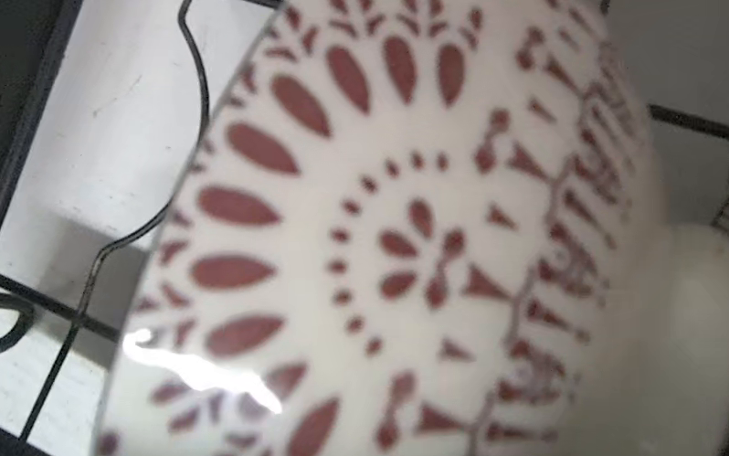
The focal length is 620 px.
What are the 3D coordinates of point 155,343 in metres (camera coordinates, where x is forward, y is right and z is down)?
(0.059, -0.018, 0.009)

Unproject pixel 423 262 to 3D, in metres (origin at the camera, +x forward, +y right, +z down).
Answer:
(0.060, 0.006, 0.003)

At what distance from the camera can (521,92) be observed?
64mm

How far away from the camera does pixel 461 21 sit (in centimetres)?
6.4

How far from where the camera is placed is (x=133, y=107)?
188 mm

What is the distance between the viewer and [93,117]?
0.630 feet

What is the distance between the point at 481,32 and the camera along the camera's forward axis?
0.212 ft

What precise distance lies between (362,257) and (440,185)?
0.033 ft

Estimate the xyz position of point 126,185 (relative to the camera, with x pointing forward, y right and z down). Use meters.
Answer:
(0.190, -0.070, -0.013)

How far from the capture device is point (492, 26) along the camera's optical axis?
65 mm

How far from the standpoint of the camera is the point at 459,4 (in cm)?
6.5

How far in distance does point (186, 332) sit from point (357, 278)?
0.052ft

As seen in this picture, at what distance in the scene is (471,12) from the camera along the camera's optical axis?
6.5cm

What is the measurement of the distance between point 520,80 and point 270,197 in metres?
0.029

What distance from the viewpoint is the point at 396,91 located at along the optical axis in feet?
0.200

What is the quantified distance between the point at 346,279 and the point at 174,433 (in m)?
0.020
